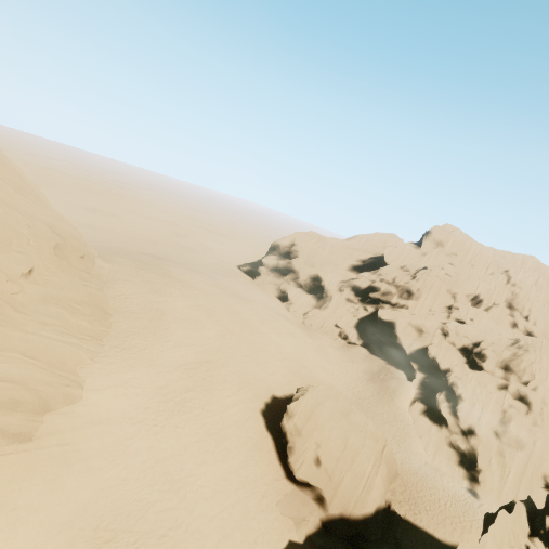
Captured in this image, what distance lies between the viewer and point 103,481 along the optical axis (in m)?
17.3

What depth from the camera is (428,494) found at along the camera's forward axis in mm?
29578

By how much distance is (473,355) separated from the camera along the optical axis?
45.6m

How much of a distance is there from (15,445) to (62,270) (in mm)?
13843

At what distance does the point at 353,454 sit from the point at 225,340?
15.8 meters

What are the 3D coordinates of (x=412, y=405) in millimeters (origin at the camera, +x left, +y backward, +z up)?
(-16592, -41524, -15845)

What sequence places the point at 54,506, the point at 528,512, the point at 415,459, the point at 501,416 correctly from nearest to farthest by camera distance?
the point at 54,506 < the point at 528,512 < the point at 415,459 < the point at 501,416

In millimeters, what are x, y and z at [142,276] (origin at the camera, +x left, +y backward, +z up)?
(15262, -40308, -318)

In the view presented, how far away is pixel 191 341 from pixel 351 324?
3722 cm

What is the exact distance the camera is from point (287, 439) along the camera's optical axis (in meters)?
25.0

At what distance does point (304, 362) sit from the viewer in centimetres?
4180

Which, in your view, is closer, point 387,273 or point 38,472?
point 38,472

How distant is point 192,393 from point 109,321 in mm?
9248

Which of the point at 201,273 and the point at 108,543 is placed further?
the point at 201,273

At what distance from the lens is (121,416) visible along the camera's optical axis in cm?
2065

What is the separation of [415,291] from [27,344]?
2156 inches

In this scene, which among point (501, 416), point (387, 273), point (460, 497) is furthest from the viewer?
point (387, 273)

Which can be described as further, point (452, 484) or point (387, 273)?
point (387, 273)

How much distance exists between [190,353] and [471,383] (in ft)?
107

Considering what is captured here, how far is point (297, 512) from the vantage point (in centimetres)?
2126

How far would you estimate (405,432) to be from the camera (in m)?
36.6

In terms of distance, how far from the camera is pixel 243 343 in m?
35.9

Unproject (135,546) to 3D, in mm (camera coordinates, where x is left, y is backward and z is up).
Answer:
(6249, -15730, -12307)
